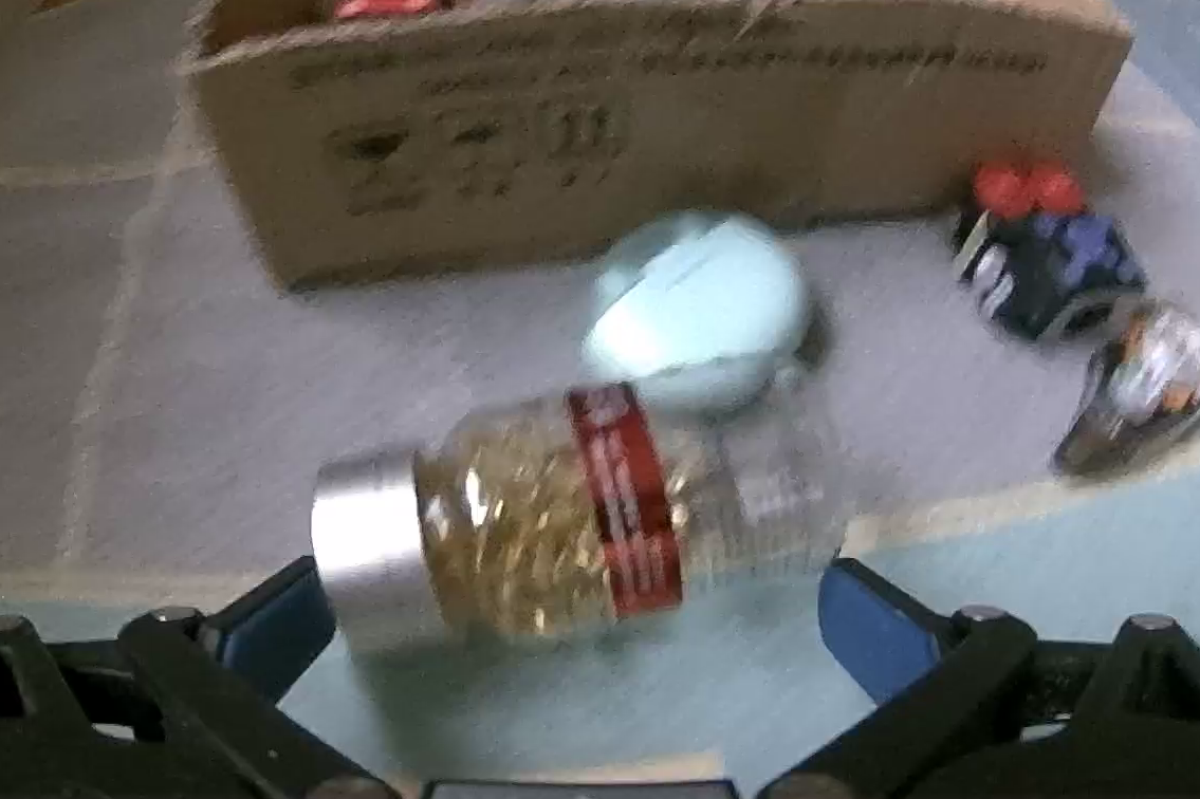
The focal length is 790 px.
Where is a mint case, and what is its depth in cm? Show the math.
Position in the image: (694, 321)
Edges: (591, 294), (808, 332)
Apparent size = √((808 - 591)² + (332 - 294)²) = 220 px
True size ≈ 5.2 cm
Distance = focal length × true size / apparent size = 790 × 5.2 / 220 = 18.7 cm
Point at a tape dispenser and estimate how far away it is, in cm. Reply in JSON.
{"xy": [1137, 391], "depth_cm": 18.1}
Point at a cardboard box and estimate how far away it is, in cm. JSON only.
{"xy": [640, 135], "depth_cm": 18.0}
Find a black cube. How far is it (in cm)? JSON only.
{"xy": [1047, 278], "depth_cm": 18.4}
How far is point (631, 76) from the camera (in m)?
0.165
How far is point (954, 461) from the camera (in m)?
0.180
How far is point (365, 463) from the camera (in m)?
0.138
